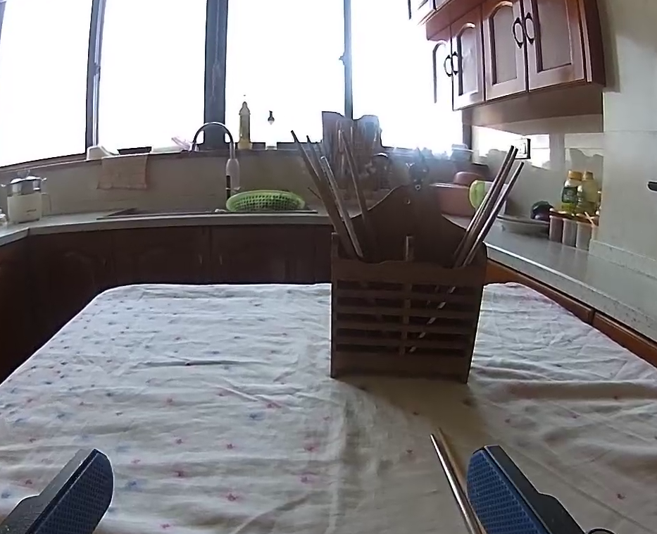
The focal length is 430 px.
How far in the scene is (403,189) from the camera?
441 millimetres

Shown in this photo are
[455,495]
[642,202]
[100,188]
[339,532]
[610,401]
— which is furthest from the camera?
[100,188]

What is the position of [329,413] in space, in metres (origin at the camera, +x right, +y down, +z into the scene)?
(0.002, 0.118, 0.340)

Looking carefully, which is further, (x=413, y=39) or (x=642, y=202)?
(x=413, y=39)

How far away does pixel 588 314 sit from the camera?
24.97 inches

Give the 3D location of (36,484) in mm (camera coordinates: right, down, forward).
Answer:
(-192, 139, 213)

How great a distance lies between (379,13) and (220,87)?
0.929 metres

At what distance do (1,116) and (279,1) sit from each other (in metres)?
1.625

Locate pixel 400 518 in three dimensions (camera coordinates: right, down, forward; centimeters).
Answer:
(4.6, 14.6, 22.4)

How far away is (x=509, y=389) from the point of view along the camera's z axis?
0.387 m

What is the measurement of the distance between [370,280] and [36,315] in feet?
4.898

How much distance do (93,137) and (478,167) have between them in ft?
6.378

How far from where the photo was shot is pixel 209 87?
1986 millimetres

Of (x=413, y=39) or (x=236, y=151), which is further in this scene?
(x=413, y=39)

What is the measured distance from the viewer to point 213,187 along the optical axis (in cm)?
188.2

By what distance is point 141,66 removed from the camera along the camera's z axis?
192.9cm

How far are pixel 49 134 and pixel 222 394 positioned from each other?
222.5 centimetres

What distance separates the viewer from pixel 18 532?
0.055 m

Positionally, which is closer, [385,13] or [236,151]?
[236,151]

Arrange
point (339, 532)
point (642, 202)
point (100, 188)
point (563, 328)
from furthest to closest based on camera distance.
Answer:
1. point (100, 188)
2. point (642, 202)
3. point (563, 328)
4. point (339, 532)

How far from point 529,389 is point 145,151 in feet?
6.560

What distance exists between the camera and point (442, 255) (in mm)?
438

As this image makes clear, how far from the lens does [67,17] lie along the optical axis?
1774mm
